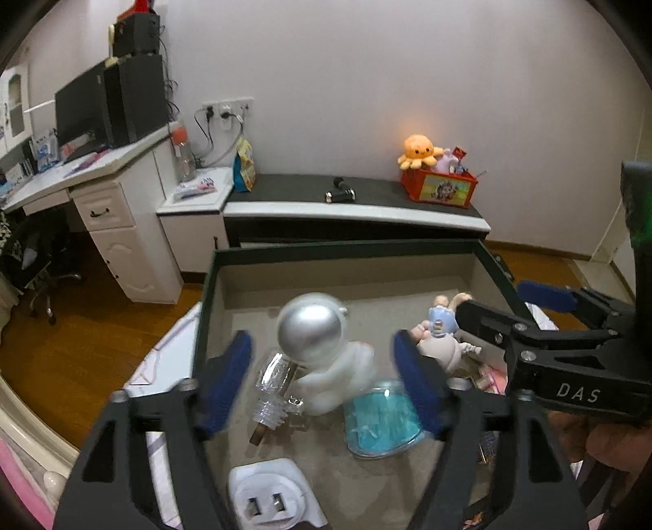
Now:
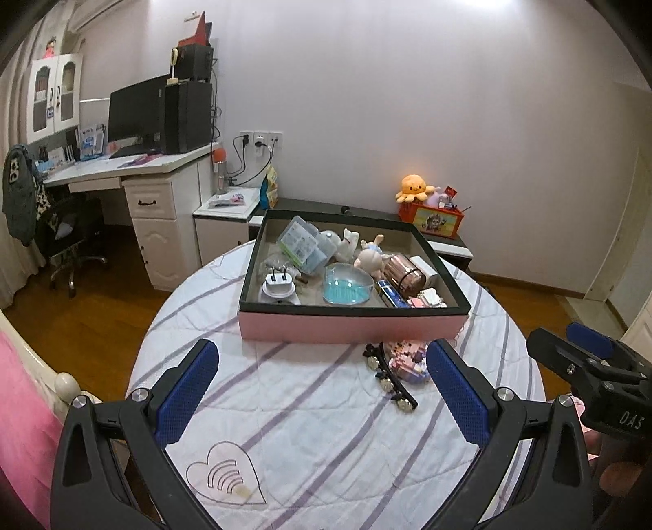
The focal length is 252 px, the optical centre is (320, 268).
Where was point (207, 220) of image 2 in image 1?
[174, 217]
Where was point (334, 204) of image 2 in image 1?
[324, 175]
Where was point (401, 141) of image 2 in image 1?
[399, 96]
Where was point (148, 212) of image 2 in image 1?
[103, 223]
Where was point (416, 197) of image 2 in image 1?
[423, 161]
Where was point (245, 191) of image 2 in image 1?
[216, 172]
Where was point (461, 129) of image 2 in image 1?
[468, 81]
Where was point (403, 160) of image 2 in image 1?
[403, 118]
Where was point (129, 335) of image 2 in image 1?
[113, 362]
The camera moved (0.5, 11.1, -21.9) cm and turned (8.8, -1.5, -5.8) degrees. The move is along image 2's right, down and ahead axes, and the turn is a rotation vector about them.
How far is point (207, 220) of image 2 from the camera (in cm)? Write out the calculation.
Same point in image 1: (174, 217)
Lens distortion: too large to triangulate
Depth ≈ 113.7 cm
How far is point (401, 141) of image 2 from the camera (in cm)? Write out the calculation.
Same point in image 1: (399, 96)
Lens distortion: too large to triangulate
Depth ≈ 122.1 cm
